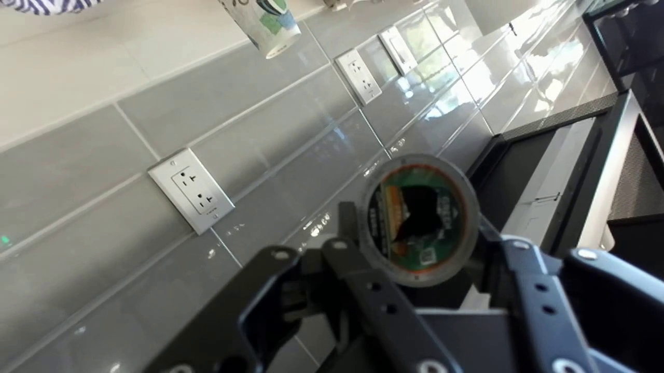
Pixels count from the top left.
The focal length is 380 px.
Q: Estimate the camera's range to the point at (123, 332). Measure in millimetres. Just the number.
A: 445
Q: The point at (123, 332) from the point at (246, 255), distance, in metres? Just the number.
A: 0.171
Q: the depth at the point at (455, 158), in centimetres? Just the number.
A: 86.8
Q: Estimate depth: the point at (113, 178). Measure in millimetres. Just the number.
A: 471
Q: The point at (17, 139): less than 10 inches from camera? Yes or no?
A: No
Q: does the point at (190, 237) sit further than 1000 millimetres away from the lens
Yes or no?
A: No
